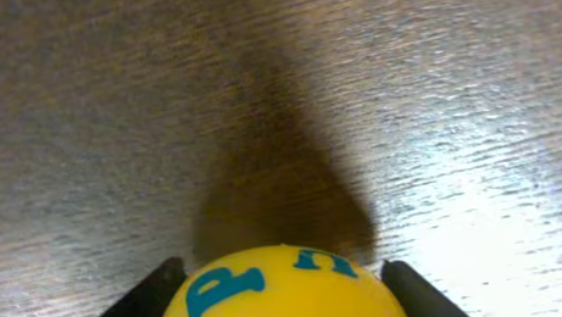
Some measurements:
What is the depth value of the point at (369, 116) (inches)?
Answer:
Approximately 3.5 in
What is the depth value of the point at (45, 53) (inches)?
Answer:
Approximately 3.2 in
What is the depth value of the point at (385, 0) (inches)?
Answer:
Approximately 3.1 in
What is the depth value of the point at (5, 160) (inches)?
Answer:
Approximately 3.6 in
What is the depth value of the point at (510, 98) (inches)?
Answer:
Approximately 3.4 in
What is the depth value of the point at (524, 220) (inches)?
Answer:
Approximately 4.0 in
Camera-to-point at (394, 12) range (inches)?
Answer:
Approximately 3.1 in
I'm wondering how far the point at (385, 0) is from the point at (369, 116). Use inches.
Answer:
Approximately 1.0 in
